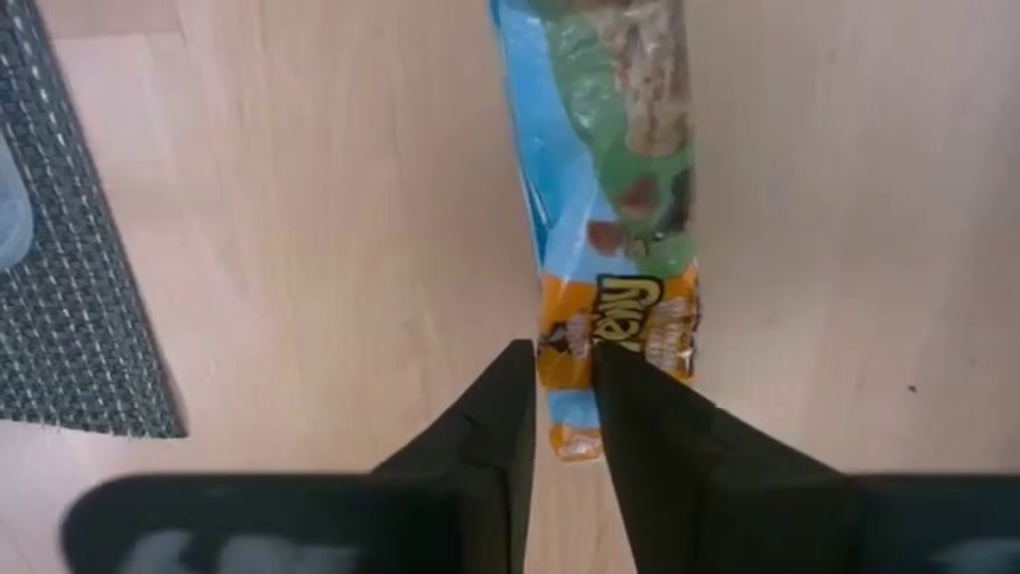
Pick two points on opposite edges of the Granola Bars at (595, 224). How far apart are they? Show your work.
Actual span ≈ 2.9 cm
Endpoints: (533, 231), (690, 215)
Apparent span = √((690 - 533)² + (231 - 215)²) = 158 px
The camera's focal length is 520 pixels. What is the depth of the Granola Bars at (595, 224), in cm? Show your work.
Distance = focal length × actual span / apparent span = 520 × 2.9 / 158 = 9.5 cm
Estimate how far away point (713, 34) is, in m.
0.093
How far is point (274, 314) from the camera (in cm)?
13.9
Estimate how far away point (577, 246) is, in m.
0.094
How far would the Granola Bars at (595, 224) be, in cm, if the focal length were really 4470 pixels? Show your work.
Distance = focal length × actual span / apparent span = 4470 × 2.9 / 158 = 82.0 cm
